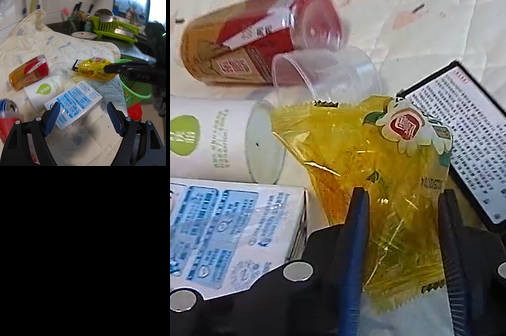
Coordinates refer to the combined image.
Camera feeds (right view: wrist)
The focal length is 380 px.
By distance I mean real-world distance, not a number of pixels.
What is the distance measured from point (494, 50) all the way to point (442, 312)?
175mm

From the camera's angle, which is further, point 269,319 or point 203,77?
point 203,77

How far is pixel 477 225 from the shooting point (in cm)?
15.8

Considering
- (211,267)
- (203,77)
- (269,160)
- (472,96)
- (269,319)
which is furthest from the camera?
(203,77)

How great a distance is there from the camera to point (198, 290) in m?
0.162

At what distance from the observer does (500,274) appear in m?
0.077

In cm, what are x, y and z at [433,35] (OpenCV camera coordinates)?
(7.0, -9.9, 26.8)

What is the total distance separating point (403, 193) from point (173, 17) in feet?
1.301

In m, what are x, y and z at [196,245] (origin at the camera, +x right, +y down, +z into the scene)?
(-0.070, 0.040, 0.178)

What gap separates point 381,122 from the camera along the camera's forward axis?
0.470ft

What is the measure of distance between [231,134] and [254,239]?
6.6cm

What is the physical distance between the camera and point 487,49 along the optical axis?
237 mm

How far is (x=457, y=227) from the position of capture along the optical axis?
9.8 cm

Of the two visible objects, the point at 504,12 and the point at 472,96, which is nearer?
the point at 472,96

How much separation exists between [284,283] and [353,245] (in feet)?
0.078

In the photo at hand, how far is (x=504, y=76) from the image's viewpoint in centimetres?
21.7

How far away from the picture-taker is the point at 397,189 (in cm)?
13.1

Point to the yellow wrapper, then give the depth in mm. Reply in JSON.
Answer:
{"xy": [382, 171], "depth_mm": 134}
